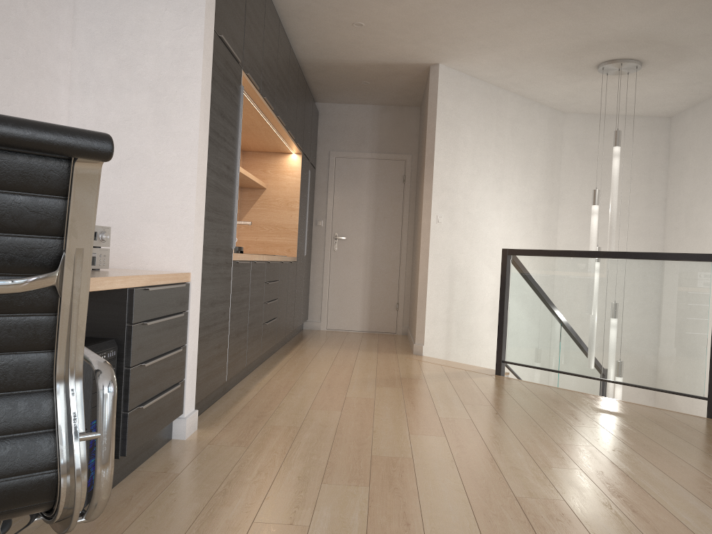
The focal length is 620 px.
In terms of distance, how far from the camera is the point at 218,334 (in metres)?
3.30

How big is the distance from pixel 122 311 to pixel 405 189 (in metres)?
5.43

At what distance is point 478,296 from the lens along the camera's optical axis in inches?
245

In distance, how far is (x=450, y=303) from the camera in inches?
234

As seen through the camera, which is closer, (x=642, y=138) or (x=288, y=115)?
(x=288, y=115)

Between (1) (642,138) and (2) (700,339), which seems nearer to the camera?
(2) (700,339)

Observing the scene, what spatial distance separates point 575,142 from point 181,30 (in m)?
5.57

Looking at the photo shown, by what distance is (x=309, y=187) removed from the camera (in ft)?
22.1

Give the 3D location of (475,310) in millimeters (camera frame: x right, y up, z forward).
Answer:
(1208, -438, 6212)

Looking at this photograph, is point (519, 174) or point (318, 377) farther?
point (519, 174)

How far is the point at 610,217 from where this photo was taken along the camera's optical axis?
210 inches

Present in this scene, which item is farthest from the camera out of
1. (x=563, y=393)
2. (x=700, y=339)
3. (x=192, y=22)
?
(x=563, y=393)

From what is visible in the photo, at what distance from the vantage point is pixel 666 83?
590 cm

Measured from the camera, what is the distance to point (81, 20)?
9.12ft

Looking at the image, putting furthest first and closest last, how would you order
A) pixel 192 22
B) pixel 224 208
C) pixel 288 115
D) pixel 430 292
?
1. pixel 430 292
2. pixel 288 115
3. pixel 224 208
4. pixel 192 22

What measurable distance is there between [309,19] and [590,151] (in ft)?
13.0

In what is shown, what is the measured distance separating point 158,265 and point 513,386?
9.07 ft

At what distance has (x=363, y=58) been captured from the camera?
18.5ft

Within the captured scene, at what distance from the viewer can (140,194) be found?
277 centimetres

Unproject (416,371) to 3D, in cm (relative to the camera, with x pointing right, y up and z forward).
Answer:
(48, -82, 484)

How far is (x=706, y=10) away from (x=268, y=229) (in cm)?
403

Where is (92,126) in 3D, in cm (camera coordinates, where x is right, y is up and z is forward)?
(-119, 63, 278)

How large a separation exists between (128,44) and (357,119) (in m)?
4.71
